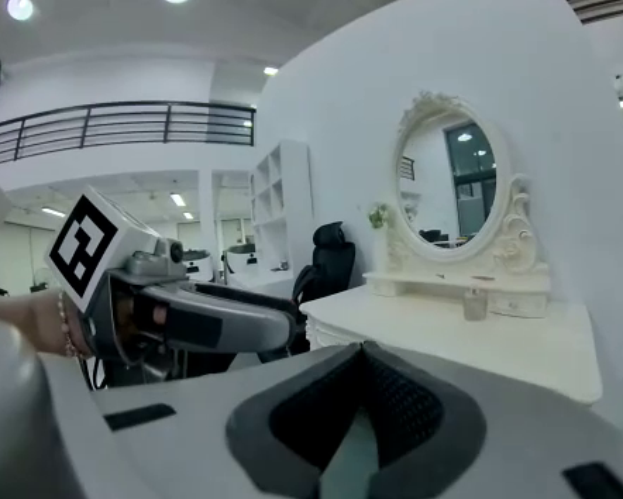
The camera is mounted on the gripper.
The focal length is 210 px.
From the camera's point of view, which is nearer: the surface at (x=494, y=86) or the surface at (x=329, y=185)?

the surface at (x=494, y=86)

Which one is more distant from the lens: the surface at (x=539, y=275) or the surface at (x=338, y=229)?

the surface at (x=338, y=229)

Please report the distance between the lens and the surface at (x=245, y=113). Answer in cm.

377.3 cm

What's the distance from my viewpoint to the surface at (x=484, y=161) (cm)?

55.2 cm

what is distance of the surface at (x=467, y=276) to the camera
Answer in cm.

59.6 cm

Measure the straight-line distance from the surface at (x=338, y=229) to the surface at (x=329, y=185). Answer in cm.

39.6 cm

